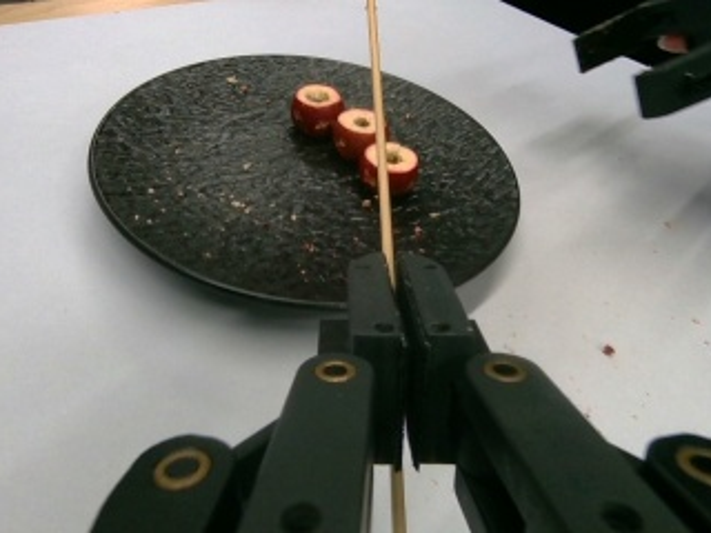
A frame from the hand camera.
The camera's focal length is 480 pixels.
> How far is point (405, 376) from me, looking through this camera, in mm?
Somewhere near 82 mm.
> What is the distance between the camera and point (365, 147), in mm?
Maybe 253 mm.
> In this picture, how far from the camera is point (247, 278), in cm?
I'd estimate 18.0 cm.
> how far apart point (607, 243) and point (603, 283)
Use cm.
About 3.5 cm.
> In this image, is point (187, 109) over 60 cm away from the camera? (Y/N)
N
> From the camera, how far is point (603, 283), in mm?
Maybe 242 mm.
